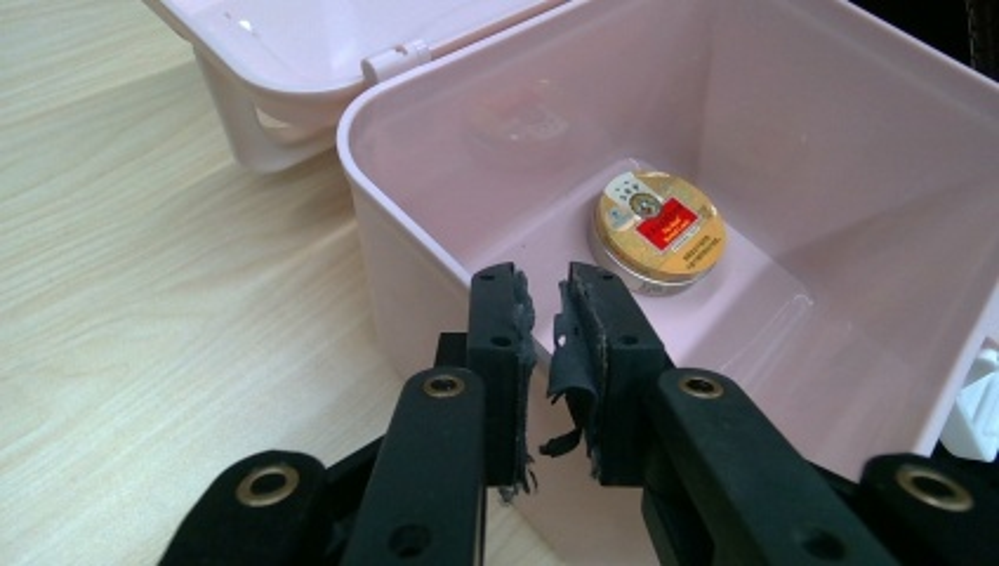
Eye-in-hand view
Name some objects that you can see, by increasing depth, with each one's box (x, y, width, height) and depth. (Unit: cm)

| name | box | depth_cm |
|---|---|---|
| white plastic object | [146, 0, 419, 172] | 16.3 |
| pink plastic box | [337, 0, 662, 564] | 23.7 |
| round yellow tin | [591, 170, 135, 125] | 26.7 |

